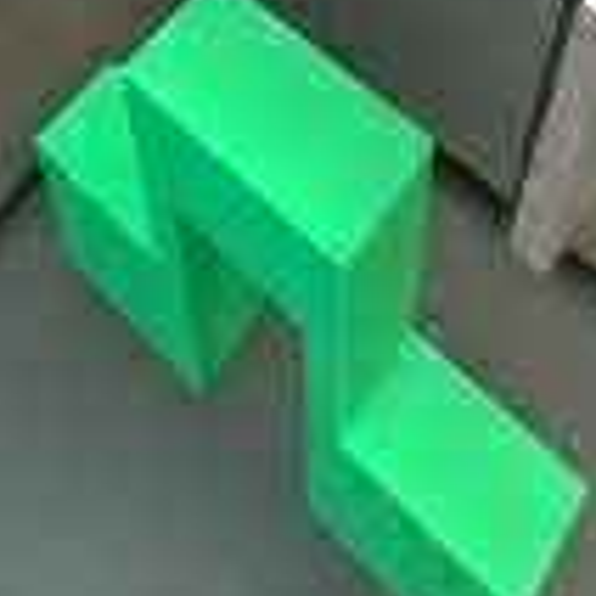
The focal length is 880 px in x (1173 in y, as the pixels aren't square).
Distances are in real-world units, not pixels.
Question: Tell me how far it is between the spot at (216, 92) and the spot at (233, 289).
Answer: 7.8cm

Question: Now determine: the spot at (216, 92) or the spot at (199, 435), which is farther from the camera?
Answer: The spot at (199, 435)

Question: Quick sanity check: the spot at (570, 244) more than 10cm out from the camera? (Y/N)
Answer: Y

